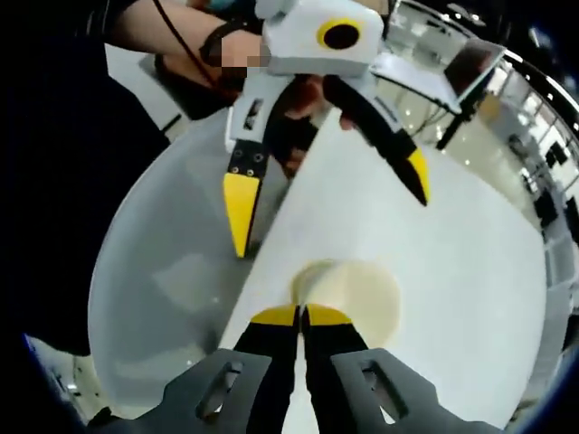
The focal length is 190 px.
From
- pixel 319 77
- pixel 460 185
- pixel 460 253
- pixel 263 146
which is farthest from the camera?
pixel 460 185

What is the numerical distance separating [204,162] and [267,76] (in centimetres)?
14.0

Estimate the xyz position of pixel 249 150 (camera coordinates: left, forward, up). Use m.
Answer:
(0.030, 0.107, 0.042)

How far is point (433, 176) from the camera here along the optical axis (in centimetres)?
38.0

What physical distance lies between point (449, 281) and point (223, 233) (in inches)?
15.94

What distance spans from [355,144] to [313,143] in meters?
0.100

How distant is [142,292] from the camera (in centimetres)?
15.8

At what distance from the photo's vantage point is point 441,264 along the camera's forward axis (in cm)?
28.5

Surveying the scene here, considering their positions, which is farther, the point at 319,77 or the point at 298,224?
the point at 298,224

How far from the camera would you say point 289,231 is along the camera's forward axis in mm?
301

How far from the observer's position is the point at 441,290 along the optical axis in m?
0.262

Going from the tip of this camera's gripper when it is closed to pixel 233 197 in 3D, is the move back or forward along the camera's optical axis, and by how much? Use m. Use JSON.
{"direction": "back", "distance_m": 0.021}

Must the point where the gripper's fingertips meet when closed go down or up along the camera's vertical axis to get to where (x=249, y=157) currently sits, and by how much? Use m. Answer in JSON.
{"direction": "up", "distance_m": 0.092}

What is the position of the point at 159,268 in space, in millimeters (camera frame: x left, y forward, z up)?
(167, 179, -58)

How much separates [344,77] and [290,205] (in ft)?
0.741

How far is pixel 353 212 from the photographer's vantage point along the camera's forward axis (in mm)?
321

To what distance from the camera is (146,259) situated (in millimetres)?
163

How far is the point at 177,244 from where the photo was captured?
0.199m

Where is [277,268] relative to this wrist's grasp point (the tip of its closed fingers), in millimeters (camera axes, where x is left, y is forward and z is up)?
(44, 146, -16)

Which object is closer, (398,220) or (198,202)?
(198,202)

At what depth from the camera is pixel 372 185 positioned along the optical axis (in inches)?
13.80

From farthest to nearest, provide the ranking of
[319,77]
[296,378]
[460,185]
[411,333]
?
[460,185]
[411,333]
[296,378]
[319,77]

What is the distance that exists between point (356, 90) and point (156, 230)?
0.790 feet

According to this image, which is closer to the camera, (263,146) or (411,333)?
(263,146)

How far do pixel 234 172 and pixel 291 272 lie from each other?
199mm

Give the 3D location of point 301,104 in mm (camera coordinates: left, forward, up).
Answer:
(-2, 159, 110)

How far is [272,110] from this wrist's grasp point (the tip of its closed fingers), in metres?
0.132
